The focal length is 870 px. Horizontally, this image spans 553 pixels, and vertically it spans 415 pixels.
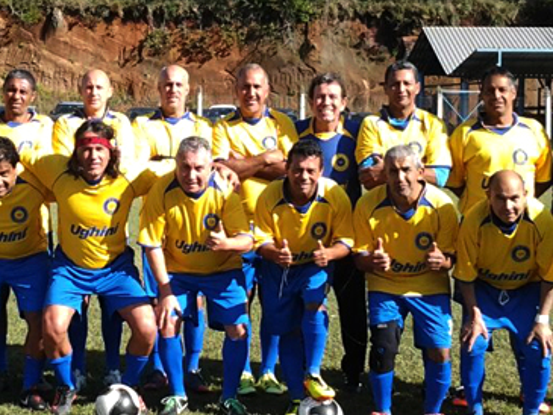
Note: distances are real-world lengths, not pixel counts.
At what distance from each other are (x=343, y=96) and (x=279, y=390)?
180cm

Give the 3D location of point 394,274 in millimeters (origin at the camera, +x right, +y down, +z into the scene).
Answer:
(625, 359, 4772)

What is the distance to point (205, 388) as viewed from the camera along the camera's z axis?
516 centimetres

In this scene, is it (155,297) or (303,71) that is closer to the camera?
(155,297)

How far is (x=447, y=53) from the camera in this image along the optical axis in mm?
28812

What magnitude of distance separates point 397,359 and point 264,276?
1524 mm

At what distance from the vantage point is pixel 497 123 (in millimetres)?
5203

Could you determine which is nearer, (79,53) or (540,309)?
(540,309)

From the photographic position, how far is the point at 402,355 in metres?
6.18

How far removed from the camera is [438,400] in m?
4.69

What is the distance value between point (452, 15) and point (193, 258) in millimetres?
41811

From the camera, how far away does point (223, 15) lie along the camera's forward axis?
4112 cm

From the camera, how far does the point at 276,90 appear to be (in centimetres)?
3942

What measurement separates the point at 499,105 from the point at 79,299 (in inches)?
103

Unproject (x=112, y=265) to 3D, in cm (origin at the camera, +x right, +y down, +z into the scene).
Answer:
(-92, 33, 487)

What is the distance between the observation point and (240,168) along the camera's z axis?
504 centimetres

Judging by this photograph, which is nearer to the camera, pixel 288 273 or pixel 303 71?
pixel 288 273

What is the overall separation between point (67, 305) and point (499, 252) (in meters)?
2.31

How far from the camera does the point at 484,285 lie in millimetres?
4796

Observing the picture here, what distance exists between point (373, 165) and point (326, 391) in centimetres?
131

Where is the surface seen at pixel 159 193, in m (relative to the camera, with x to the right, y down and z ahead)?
(-0.64, -0.08, 4.77)
